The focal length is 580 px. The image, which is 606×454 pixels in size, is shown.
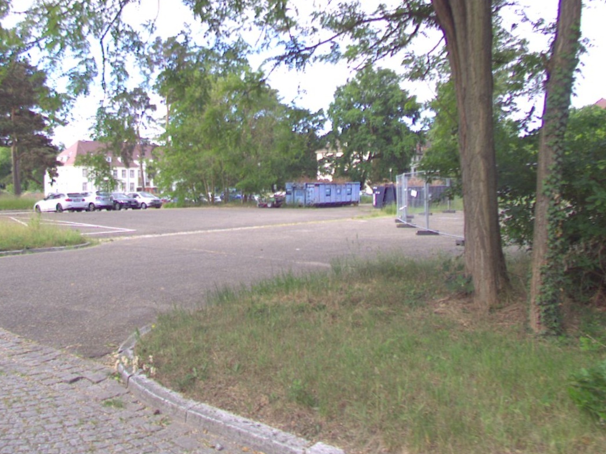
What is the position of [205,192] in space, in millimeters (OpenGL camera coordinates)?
(-7636, 2634, -44817)

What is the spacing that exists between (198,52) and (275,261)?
27.6ft

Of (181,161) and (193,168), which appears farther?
(181,161)

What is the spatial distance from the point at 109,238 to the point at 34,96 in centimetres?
1554

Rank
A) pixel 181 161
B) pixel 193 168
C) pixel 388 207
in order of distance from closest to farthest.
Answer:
pixel 388 207
pixel 193 168
pixel 181 161

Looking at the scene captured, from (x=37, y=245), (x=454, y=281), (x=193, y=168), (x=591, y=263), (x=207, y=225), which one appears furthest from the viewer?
(x=193, y=168)

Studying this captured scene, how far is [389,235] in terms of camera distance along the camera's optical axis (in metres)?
19.7

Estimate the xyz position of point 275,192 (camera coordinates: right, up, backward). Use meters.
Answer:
(-2.05, 2.47, -41.63)

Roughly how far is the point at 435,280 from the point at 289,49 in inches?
142

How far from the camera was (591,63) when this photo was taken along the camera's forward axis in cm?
522

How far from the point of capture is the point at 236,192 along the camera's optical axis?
41199 mm

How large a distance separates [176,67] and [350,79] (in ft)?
12.3

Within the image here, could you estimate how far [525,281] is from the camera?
21.2 ft

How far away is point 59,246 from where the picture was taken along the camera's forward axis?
1531cm

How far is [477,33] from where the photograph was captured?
5784 mm

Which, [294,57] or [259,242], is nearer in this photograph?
[294,57]

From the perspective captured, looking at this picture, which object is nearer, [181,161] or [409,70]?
[409,70]

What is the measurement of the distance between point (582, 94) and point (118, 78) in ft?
15.7

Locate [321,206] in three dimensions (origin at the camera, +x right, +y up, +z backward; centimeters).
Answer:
(122, 146, -4140)

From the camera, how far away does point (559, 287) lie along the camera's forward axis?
6627mm

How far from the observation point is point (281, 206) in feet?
131

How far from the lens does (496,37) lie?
19.1 feet

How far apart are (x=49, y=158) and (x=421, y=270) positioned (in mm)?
53124
